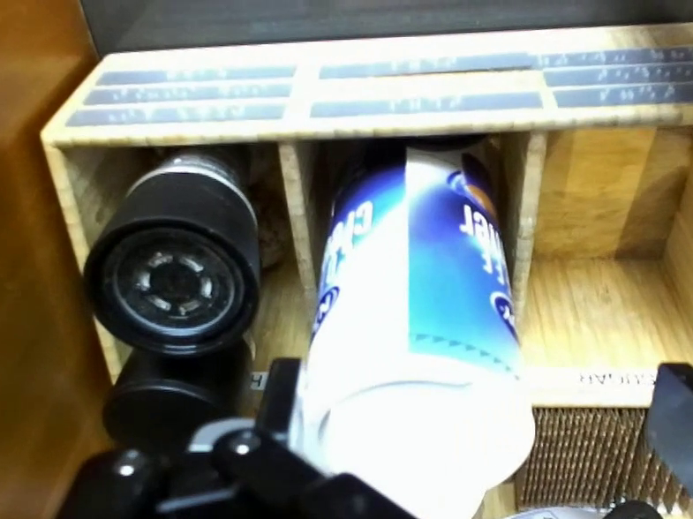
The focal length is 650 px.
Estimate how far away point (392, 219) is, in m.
0.248
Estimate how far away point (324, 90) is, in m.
0.271
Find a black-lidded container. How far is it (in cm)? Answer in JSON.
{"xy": [173, 267], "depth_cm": 22.4}
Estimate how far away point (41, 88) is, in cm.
27.6
